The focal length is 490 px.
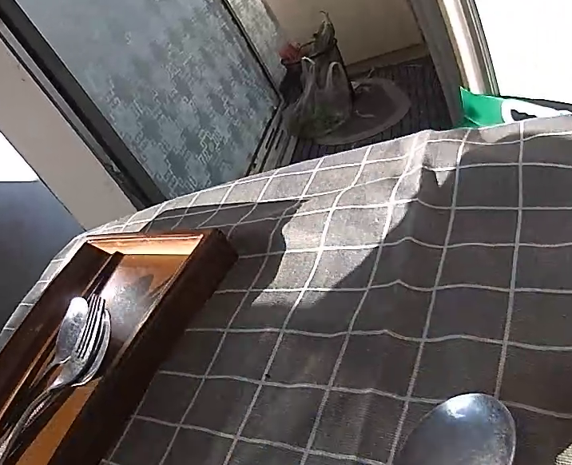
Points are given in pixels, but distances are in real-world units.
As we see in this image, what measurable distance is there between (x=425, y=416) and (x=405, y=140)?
0.766ft

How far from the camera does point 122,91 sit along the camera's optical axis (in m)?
1.020

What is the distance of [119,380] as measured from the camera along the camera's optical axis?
0.262 meters

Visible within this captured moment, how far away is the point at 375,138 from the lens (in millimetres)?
1563

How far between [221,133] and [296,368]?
1197 millimetres

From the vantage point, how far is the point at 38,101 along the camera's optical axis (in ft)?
2.443

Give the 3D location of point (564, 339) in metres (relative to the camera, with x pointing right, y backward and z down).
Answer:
(0.121, -0.185, 0.039)

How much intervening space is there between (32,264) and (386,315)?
834mm

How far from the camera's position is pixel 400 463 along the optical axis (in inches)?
6.84

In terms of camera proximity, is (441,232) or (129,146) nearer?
(441,232)

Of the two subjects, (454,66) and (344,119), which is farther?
(344,119)

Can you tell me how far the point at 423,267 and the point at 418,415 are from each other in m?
0.089

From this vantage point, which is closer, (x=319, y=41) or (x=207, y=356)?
(x=207, y=356)

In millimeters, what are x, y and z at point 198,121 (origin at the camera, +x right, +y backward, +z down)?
(-227, -1280, -305)

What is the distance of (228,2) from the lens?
162.3 centimetres

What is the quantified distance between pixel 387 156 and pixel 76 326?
257 millimetres

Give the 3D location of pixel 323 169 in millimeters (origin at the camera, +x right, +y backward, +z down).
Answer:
(29, -382, -50)

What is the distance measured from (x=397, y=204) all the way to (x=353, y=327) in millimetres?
90

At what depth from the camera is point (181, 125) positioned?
1203 millimetres

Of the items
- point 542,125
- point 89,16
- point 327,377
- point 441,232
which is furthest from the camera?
point 89,16

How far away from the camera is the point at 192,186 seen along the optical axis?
118.3 centimetres

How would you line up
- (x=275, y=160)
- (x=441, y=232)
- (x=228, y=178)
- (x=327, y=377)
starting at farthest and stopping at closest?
(x=275, y=160), (x=228, y=178), (x=441, y=232), (x=327, y=377)

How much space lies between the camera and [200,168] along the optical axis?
1.231m
